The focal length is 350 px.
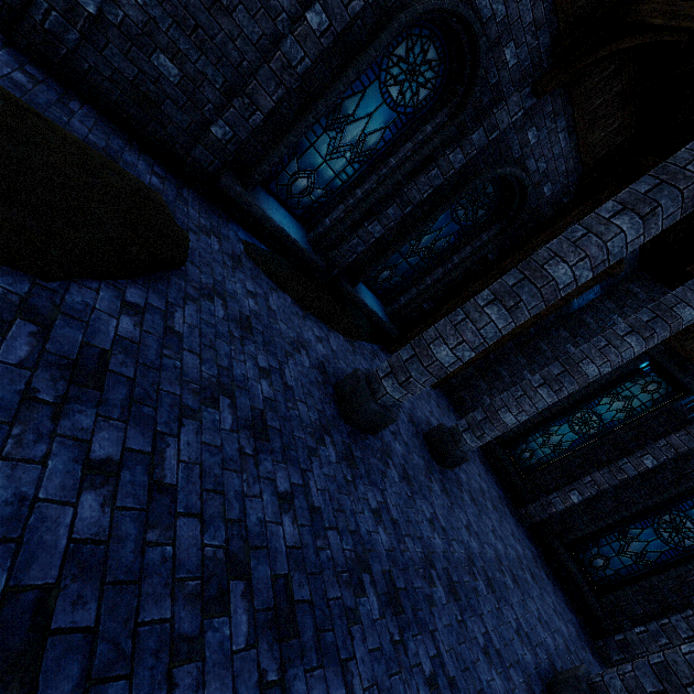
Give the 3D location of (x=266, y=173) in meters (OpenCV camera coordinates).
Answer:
(-1.34, -2.87, 5.84)

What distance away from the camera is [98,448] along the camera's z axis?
6.93ft

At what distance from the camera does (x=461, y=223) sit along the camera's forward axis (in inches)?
323

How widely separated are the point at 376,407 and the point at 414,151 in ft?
15.0

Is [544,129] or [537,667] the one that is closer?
[537,667]

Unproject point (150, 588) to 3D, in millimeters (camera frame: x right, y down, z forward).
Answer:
(-1050, 1291, 1887)

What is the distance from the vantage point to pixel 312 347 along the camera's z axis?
5631 millimetres

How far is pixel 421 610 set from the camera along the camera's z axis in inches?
144

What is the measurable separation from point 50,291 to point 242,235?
13.3 feet

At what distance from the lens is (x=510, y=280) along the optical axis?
438cm

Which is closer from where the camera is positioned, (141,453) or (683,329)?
(141,453)

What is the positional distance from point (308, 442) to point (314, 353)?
1909 millimetres

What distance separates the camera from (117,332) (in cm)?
275

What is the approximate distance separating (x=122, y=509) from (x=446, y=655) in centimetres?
351

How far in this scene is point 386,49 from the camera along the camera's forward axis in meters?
5.10

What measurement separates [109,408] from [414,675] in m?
3.31

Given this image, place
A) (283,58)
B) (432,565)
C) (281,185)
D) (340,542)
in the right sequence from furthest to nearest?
(281,185) → (283,58) → (432,565) → (340,542)

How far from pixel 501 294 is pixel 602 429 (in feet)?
27.4

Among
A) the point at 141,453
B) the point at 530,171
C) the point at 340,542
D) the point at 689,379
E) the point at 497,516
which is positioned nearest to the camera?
the point at 141,453

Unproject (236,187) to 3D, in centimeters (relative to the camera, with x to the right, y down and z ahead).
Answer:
(-175, -251, 557)

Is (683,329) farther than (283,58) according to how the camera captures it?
Yes

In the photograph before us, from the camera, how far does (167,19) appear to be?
4338mm

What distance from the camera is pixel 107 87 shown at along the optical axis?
4619 millimetres
